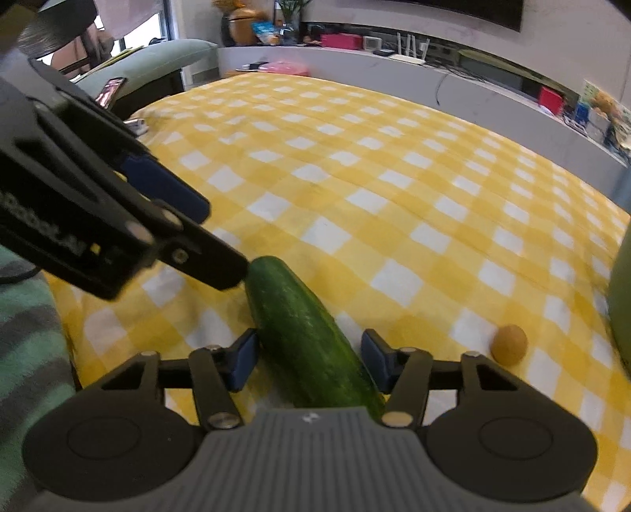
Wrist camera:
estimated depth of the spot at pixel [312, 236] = 7.8 in
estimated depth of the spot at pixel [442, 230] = 8.1 in
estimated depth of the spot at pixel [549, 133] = 40.0 in
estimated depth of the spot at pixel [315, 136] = 12.1 in
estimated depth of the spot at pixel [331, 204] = 8.7 in
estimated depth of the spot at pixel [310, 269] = 7.0 in
